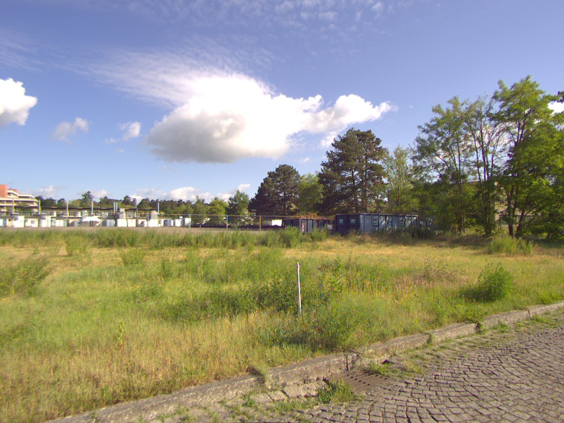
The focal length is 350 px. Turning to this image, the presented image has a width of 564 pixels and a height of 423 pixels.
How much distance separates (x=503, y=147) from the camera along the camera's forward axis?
24076 mm

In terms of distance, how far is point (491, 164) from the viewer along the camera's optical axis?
22.9 m

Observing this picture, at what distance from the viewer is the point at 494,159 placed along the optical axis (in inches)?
1065

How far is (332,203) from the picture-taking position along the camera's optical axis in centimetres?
6252

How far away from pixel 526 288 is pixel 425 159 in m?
20.4

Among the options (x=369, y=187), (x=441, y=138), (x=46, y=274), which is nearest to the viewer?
(x=46, y=274)

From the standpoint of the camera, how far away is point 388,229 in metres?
24.3

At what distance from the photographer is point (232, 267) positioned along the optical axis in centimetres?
772

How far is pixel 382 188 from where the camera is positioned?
194ft

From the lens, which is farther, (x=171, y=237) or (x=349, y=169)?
(x=349, y=169)

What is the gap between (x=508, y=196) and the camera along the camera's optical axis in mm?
23995

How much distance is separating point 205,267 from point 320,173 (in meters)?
56.2

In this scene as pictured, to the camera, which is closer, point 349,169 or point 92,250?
point 92,250

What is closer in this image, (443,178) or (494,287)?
(494,287)

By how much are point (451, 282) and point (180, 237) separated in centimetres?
1289

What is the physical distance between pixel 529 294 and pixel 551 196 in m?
17.2

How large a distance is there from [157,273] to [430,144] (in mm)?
22553

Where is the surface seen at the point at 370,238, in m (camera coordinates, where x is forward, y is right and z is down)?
(20.94, 5.28, 1.56)

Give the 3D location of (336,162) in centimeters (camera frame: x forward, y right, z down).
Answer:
(6418, 986, -864)

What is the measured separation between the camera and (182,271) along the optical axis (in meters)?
8.36

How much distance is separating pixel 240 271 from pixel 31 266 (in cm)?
442

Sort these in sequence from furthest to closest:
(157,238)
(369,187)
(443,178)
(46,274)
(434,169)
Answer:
(369,187) → (434,169) → (443,178) → (157,238) → (46,274)

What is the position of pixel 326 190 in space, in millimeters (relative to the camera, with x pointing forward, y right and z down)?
(62677, 7956, -3678)
